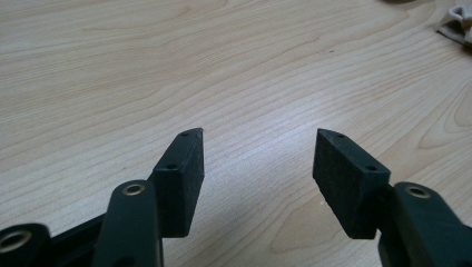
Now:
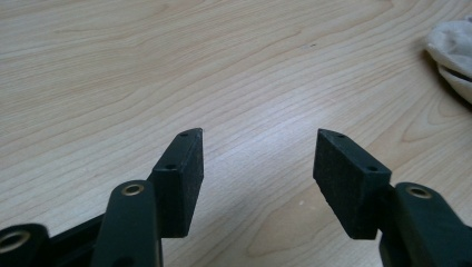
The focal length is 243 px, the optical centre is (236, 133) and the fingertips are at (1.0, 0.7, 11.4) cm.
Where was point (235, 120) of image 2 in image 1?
[257, 121]
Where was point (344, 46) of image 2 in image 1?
[362, 53]
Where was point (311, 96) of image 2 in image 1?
[330, 100]
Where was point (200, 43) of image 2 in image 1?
[222, 46]
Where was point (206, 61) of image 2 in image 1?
[228, 63]
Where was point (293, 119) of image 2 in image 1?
[313, 122]
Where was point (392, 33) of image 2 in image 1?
[408, 43]
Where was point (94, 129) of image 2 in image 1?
[121, 124]
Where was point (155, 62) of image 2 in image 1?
[179, 62]
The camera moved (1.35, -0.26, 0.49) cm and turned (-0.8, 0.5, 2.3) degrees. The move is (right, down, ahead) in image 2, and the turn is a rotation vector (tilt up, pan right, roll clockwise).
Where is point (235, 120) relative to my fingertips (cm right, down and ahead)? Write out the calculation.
Same point in image 1: (257, 121)
Lens distortion: small
Corrected for the turn = (257, 121) rotated by (0.8, -0.5, -2.3) degrees = (254, 117)
Shift in x = 254 − 235 = 19 px
Pixels from centre = 254 − 236 = 18 px
Depth = (focal length × move right − pixels from centre × move ahead) / shift = (243 × 1.35 − 18 × 0.49) / 19 = (328.05 − 8.82) / 19 = 319.23 / 19 = 16.8 cm
Right of the camera = (x − centre x) × depth / focal length = (235 − 236) × 16.8 / 243 = -0.1 cm
Down from the camera = (y − centre y) × depth / focal length = (120 − 133) × 16.8 / 243 = -0.9 cm
Offset = (right, down, depth) − fingertips = (-0.1, -0.9, 16.8) − (1.0, 0.7, 11.4) = (-1.1, -1.6, 5.4) cm
Between the fingers? no
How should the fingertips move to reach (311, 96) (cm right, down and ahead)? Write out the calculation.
Same point in image 1: (330, 100)
Lens distortion: small
Corrected for the turn = (330, 100) rotated by (0.8, -0.5, -2.3) degrees = (326, 93)
Shift in x = 326 − 311 = 15 px
Pixels from centre = 326 − 236 = 90 px
Depth = (focal length × move right − pixels from centre × move ahead) / shift = (243 × 1.35 − 90 × 0.49) / 15 = (328.05 − 44.1) / 15 = 283.95 / 15 = 18.9 cm
Right of the camera = (x − centre x) × depth / focal length = (311 − 236) × 18.9 / 243 = 5.8 cm
Down from the camera = (y − centre y) × depth / focal length = (96 − 133) × 18.9 / 243 = -2.9 cm
Offset = (right, down, depth) − fingertips = (5.8, -2.9, 18.9) − (1.0, 0.7, 11.4) = (4.8, -3.6, 7.5) cm
Between the fingers? no
